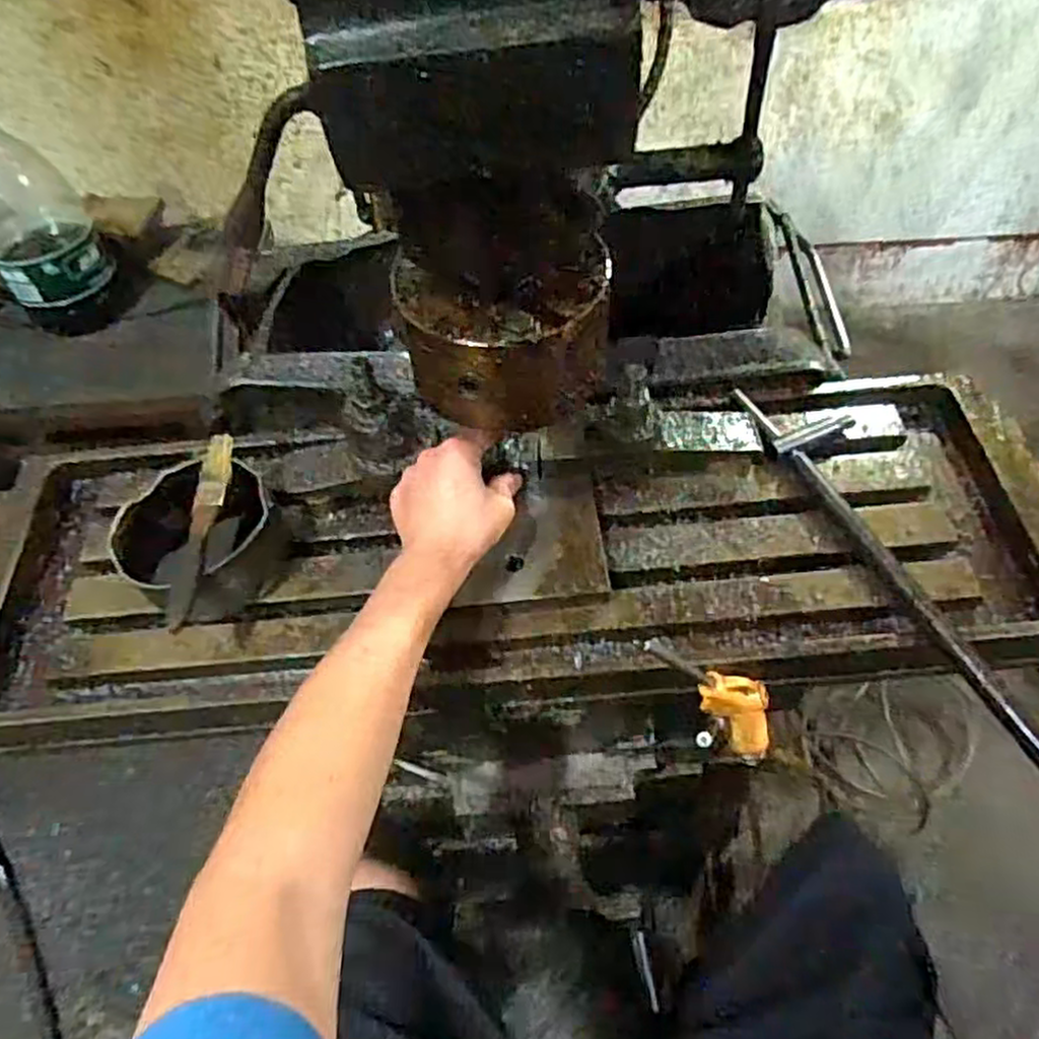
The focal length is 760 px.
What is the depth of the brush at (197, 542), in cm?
53.3
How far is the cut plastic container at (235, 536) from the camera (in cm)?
54.1
